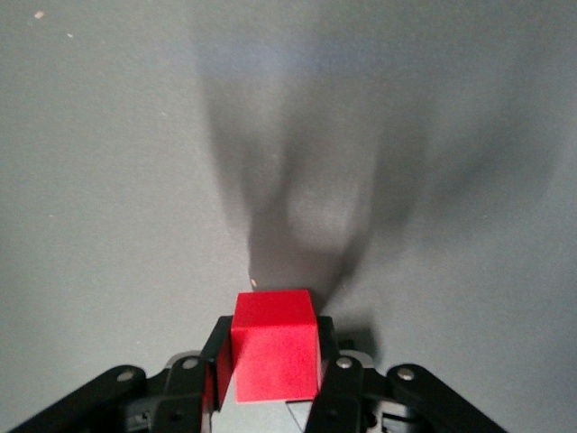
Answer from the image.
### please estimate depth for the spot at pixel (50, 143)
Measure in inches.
6.0

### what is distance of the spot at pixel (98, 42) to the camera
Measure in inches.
5.1

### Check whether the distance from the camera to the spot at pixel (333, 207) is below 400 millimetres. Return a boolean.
true

